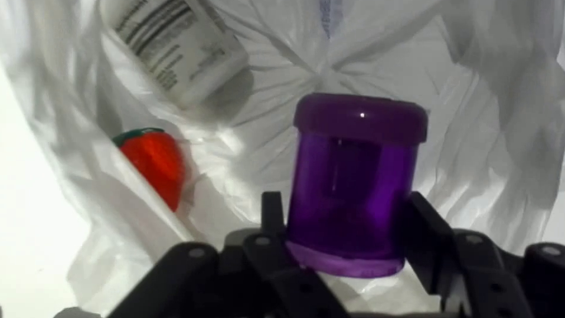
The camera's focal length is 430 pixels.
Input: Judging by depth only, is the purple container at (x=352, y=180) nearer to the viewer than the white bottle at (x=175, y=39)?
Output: Yes
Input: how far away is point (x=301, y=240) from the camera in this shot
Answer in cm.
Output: 14.6 centimetres
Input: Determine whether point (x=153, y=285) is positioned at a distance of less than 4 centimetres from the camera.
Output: No
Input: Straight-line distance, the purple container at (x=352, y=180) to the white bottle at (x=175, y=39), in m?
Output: 0.108 metres
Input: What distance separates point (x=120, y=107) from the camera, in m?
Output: 0.232 metres
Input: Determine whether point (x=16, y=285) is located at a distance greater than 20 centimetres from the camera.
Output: Yes
